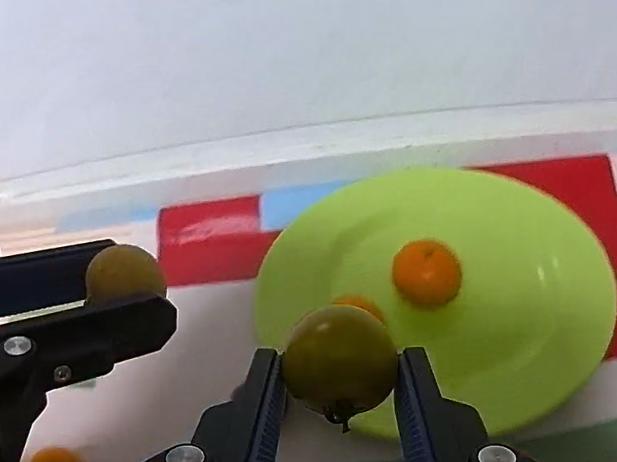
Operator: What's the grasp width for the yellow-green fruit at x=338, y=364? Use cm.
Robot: 2.6 cm
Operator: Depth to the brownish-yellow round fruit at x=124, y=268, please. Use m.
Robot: 0.142 m
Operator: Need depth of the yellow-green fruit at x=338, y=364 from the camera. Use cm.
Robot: 10.6 cm
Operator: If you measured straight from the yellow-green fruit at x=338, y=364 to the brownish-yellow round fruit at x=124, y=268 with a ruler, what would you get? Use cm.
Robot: 7.6 cm
